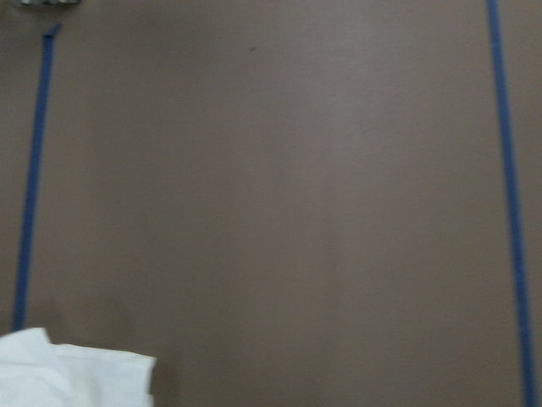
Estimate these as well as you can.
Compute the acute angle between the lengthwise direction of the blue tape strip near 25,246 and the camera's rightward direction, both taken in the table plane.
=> 90 deg.
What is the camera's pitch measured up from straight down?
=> 11 deg.
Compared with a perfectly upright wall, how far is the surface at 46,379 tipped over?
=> 89 deg.
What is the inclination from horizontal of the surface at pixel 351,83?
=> 0 deg.
